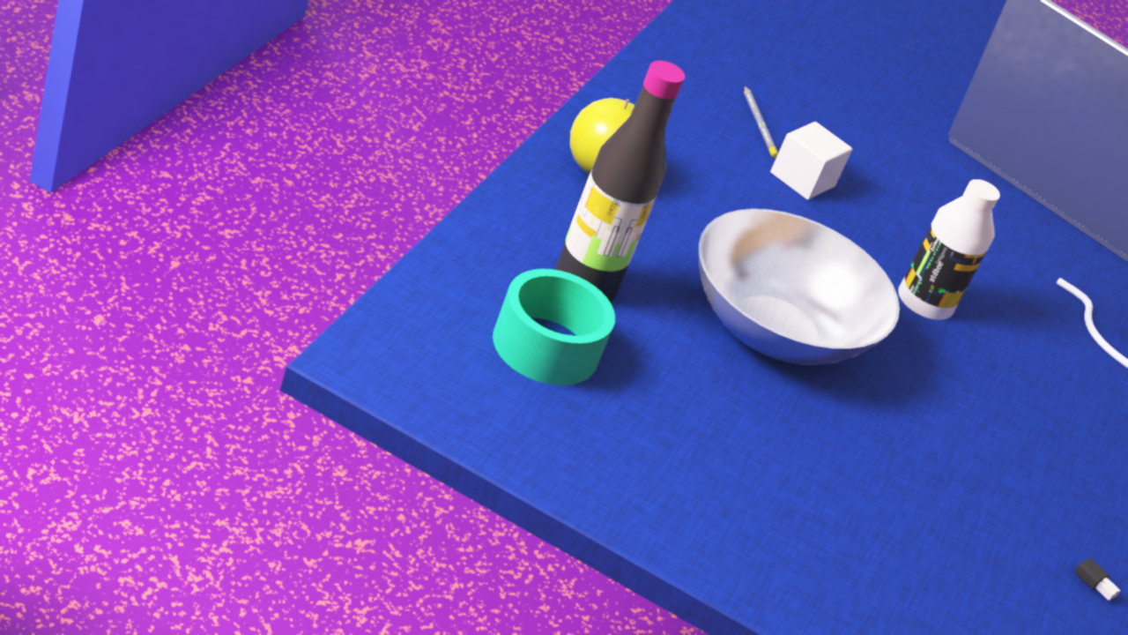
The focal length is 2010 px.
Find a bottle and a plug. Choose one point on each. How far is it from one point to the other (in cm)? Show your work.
Bottle: at (622, 187), depth ~ 169.2 cm
Plug: at (1096, 578), depth ~ 166.8 cm
Offset in the image plane ~ 51.2 cm
Depth offset = 169.2 - 166.8 = 2.4 cm
Distance = sqrt(offset in the image plane**2 + depth offset**2) = sqrt(51.2**2 + 2.4**2) = 51.3 cm
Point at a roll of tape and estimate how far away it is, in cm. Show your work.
Pixel: (547, 346)
Edge pixels: (502, 307), (604, 347)
Span in the image = sqrt((604 - 502)**2 + (347 - 307)**2) = 110 px
Real span ~ 9.1 cm
Distance from the camera = focal length * real span / span in the image = 2010 * 9.1 / 110 = 166.3 cm
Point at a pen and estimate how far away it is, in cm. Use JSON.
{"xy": [760, 123], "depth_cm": 208.2}
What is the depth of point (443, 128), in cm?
306.3
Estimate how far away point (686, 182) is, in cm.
196.8
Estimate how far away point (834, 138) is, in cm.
201.5
